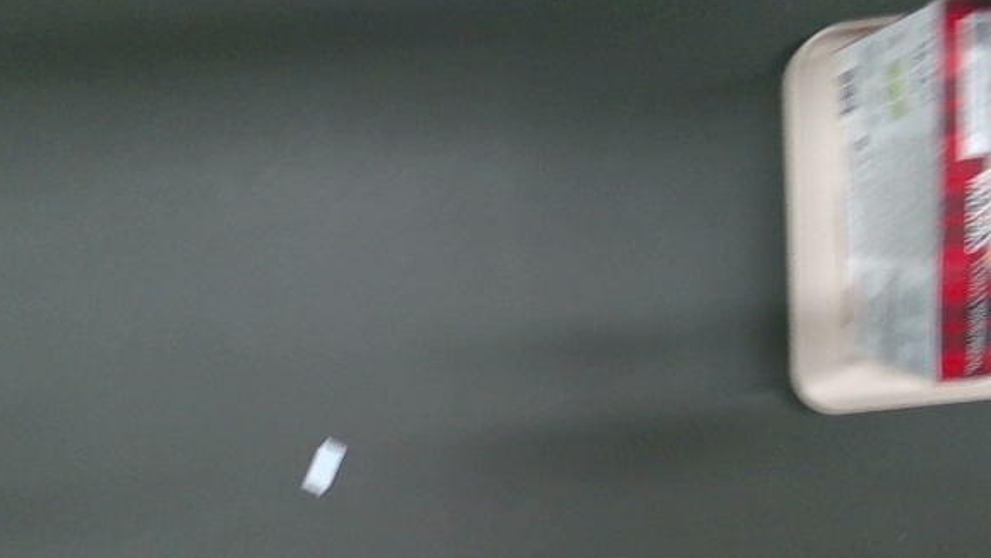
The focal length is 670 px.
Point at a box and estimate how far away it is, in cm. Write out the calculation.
Location: (913, 88)
Edges: (913, 14), (913, 372)
Span in pixels = 372 - 14 = 358 px
Physical span ≈ 21.1 cm
Distance = focal length * physical span / span in pixels = 670 * 21.1 / 358 = 39.5 cm
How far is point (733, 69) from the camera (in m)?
0.449
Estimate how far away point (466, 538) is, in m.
0.523
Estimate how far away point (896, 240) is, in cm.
42.5
